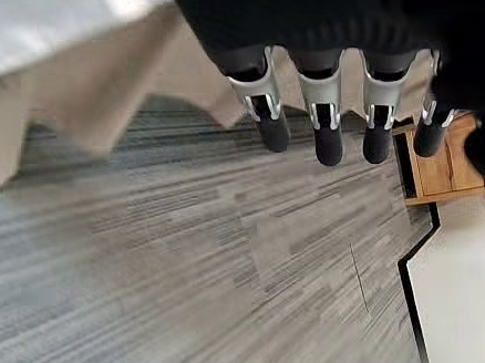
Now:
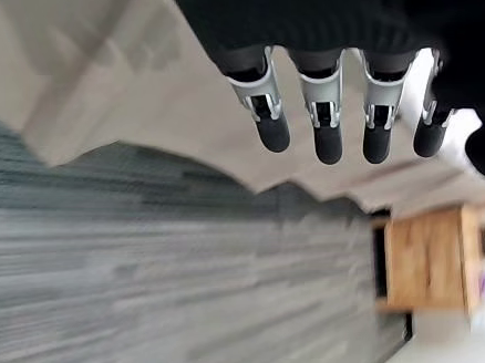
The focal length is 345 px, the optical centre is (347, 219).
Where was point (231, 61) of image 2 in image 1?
on the gripper
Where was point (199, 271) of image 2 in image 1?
[282, 191]
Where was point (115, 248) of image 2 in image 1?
[231, 181]
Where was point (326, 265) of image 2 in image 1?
[363, 175]
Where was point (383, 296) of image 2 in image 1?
[412, 195]
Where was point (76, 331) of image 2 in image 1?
[227, 239]
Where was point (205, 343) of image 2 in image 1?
[298, 242]
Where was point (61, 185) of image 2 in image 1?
[189, 141]
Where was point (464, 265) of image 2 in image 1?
hidden
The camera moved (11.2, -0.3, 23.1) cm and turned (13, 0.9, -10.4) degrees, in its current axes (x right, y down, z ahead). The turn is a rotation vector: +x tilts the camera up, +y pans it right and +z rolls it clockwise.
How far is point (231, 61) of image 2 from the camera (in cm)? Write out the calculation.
In image 1: it moves with the camera, so can't triangulate
Estimated depth ~ 9.4 cm
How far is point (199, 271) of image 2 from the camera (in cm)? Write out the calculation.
In image 1: (282, 191)
Lens distortion: small
Without the rotation = (282, 191) rotated by (-13, -0.9, 10.4) degrees = (275, 257)
Shift in x = 275 - 199 = 76 px
Pixels from centre = 275 - 347 = -72 px
Depth = (focal length * move right - pixels from centre * move ahead) / shift = (345 * 11.2 - (-72) * 23.1) / 76 = (3864 - (-1663.2)) / 76 = 5527.2 / 76 = 72.7 cm
